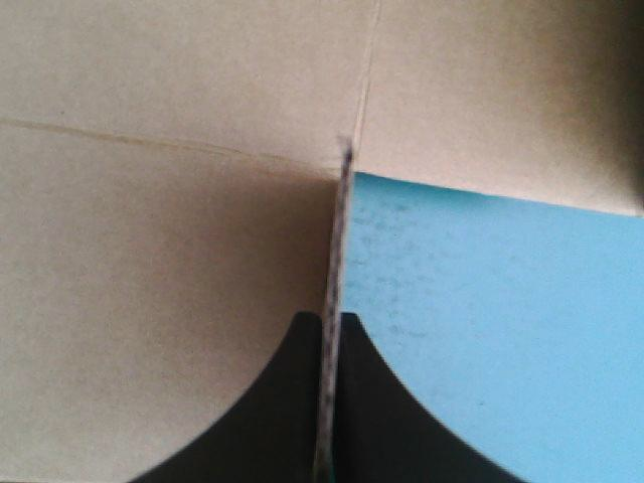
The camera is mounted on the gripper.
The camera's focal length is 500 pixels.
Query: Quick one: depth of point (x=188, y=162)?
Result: 175 millimetres
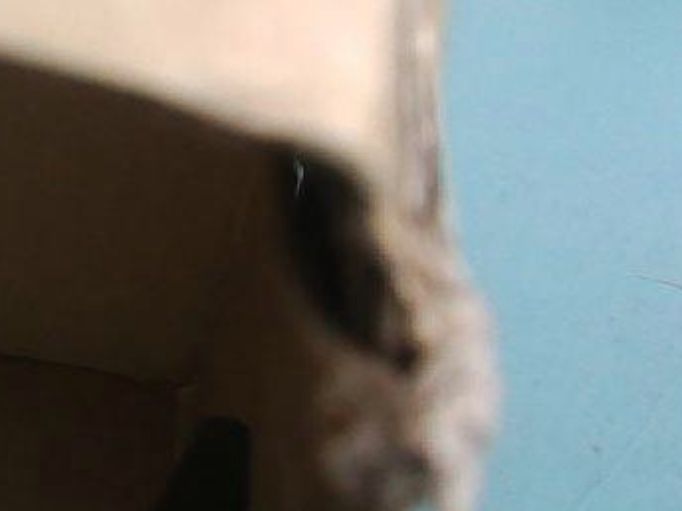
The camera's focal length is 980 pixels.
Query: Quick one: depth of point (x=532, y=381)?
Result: 251 millimetres
